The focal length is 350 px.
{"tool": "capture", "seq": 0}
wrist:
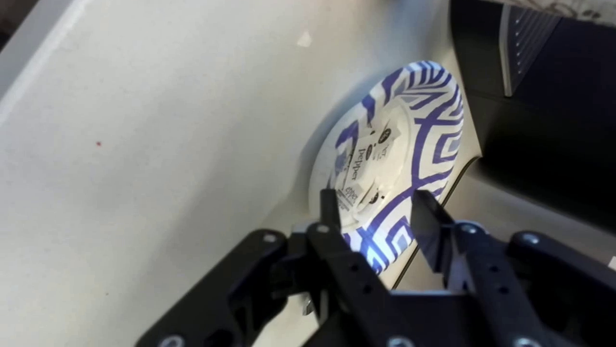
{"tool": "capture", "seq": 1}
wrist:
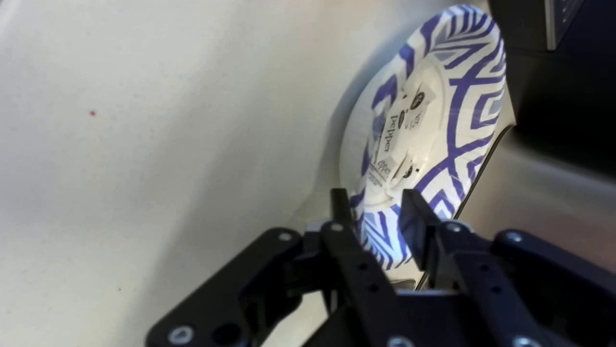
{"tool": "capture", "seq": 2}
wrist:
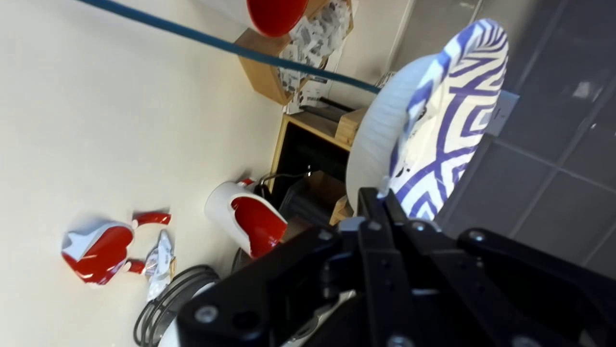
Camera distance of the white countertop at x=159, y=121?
about 41.5 centimetres

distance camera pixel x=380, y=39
about 82.1 centimetres

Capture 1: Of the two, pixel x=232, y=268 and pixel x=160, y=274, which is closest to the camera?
pixel x=232, y=268

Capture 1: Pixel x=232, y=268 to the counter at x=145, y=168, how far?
about 4.9 centimetres

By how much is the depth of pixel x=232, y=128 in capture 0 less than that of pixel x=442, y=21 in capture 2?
67.2 centimetres

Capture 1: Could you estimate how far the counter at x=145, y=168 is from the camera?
about 12.2 centimetres

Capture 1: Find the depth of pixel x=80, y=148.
about 10.6 centimetres

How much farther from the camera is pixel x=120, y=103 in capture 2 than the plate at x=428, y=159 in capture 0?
10.8 centimetres

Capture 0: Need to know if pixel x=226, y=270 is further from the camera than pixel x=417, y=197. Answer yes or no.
no

